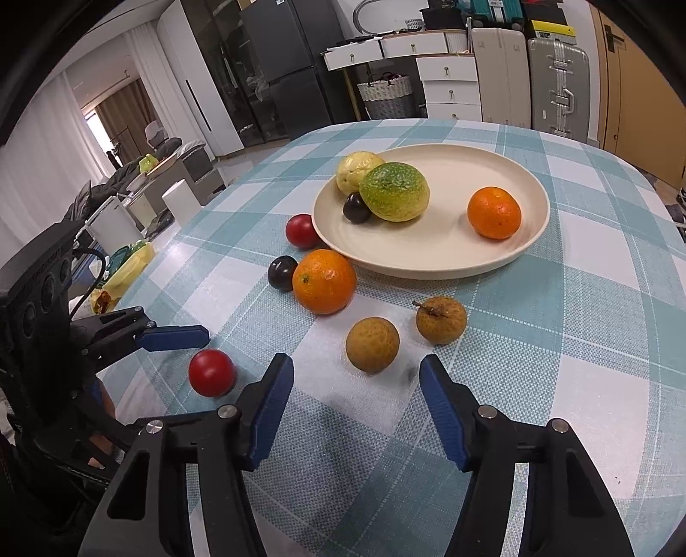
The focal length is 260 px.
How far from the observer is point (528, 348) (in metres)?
0.12

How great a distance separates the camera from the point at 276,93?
156.9 cm

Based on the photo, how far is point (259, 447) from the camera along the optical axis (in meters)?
0.07

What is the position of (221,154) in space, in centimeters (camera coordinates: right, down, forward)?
(-167.2, -177.9, 261.0)

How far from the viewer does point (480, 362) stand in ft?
0.41

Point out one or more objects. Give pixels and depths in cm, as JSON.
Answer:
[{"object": "longan", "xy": [371, 344], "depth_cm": 12.3}, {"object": "tomato", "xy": [212, 372], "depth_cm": 13.5}]

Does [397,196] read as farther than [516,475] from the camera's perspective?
Yes

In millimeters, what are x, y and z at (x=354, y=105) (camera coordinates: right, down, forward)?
(-11, -1413, 1564)

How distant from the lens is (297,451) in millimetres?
120

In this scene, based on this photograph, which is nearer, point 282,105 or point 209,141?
point 282,105

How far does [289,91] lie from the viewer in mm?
1511

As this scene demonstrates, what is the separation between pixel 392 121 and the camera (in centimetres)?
42.6

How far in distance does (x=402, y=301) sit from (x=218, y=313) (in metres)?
0.15

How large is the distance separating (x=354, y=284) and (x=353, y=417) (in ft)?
0.25

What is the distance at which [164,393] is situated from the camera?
163 mm

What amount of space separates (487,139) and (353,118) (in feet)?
6.00

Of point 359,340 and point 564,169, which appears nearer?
point 359,340

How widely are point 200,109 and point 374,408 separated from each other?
345.2cm
